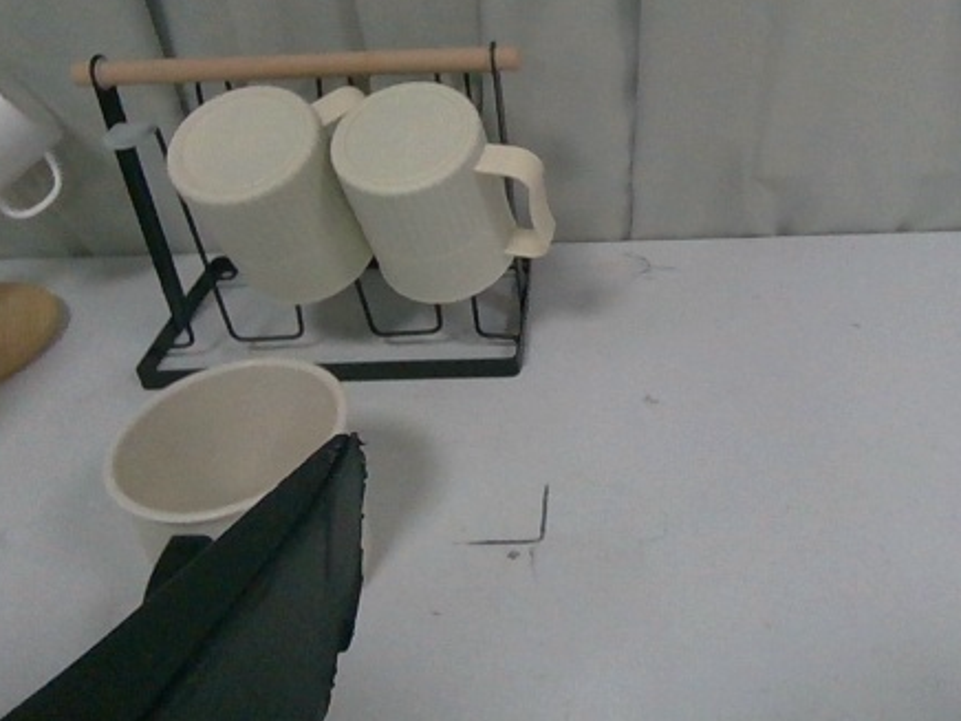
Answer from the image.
Prompt: Which way is the cup @ (417, 164) from the fingertips, left or right, and how far? Use meters.
Response: I need to move sideways to line up with the cup @ (417, 164), and the move is 0.101 m left.

Prompt: how far till the fingertips are even with the cup @ (417, 164)
Use meters.
Response: Measured along the approach axis, the fingertips are short of the cup @ (417, 164) by 0.303 m.

